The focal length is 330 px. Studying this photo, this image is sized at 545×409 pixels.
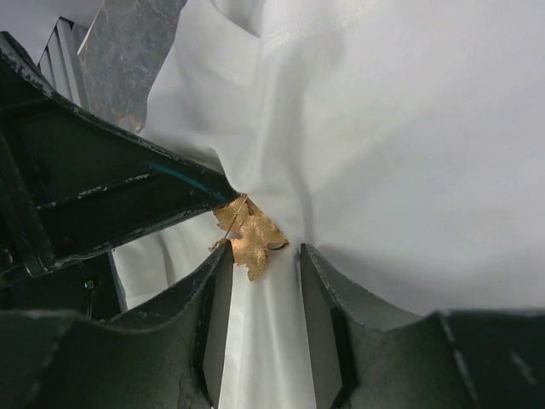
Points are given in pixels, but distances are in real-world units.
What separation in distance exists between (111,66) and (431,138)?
0.920 feet

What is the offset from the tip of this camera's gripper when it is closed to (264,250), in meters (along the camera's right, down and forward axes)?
(-0.001, 0.001, 0.011)

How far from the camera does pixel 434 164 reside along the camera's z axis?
0.12 metres

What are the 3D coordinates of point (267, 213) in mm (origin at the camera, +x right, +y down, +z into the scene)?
(-1, 4, 158)

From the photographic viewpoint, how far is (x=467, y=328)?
3.3 centimetres

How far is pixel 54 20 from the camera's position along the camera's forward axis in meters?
0.39

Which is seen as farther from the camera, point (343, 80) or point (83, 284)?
point (83, 284)

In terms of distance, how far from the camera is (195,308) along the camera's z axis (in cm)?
8.0

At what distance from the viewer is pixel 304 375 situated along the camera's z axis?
0.485ft

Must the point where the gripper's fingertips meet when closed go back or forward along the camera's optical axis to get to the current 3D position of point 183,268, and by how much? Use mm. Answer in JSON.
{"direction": "forward", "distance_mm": 61}

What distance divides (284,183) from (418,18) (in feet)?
0.28

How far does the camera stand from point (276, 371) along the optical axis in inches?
5.76

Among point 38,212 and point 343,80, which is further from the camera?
point 343,80

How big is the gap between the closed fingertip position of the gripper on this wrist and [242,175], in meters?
0.04

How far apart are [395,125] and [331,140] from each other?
1.11 inches

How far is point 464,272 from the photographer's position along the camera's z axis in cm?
11.8

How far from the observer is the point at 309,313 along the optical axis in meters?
0.12

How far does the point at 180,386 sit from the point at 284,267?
94 mm

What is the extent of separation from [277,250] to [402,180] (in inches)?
2.53

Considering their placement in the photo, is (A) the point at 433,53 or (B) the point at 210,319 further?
(A) the point at 433,53

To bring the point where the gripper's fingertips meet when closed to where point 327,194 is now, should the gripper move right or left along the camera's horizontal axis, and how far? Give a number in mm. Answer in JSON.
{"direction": "right", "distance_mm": 27}

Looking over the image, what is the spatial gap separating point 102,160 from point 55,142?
1.7 centimetres

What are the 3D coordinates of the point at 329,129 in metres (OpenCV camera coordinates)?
(0.026, -0.035, 0.151)

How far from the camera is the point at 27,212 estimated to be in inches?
4.54

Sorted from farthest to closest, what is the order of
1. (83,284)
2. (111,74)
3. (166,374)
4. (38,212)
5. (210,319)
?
(111,74) → (83,284) → (38,212) → (210,319) → (166,374)

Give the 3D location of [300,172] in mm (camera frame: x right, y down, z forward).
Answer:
(14, -15, 156)

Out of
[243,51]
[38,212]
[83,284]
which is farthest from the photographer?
[83,284]
